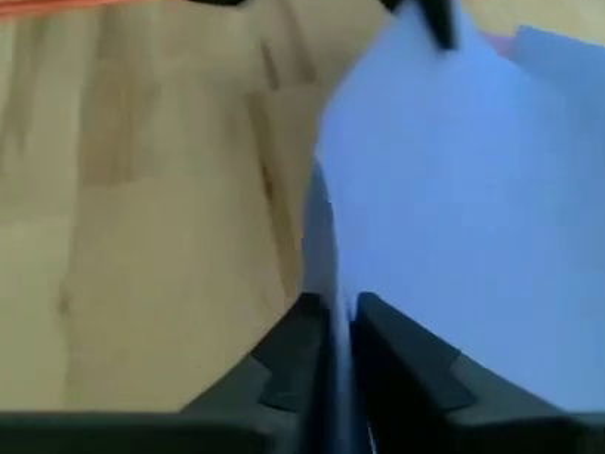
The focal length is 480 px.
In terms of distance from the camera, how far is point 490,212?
20.1 cm

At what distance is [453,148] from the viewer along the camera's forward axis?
21.3 cm

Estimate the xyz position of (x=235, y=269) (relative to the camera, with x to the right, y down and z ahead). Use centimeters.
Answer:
(-2.9, 1.8, 20.4)

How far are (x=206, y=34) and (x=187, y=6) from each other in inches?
1.32

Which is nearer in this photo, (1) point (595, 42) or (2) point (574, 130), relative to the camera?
(2) point (574, 130)

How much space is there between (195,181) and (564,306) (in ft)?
0.549

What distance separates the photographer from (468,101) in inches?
8.87

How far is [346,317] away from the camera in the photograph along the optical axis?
3.74 inches

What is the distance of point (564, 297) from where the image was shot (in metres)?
0.184

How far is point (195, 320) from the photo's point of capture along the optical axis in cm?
19.2

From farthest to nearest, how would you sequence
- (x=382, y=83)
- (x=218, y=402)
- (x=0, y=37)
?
1. (x=0, y=37)
2. (x=382, y=83)
3. (x=218, y=402)

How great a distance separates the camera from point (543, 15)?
294 mm

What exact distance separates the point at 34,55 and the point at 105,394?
0.217 metres

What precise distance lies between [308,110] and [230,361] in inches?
5.43

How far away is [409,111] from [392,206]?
0.045m

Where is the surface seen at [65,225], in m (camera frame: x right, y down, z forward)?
(-0.110, -0.001, 0.219)

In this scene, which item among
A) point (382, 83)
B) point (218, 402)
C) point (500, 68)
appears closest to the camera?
point (218, 402)

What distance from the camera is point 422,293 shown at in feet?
0.589

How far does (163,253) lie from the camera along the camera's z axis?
0.687 ft

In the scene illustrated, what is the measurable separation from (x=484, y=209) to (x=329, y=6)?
0.178 meters

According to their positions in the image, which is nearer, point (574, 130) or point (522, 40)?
point (574, 130)

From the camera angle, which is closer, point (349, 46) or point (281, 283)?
point (281, 283)

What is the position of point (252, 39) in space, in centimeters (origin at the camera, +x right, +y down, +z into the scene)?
(-3.0, -11.3, 28.8)
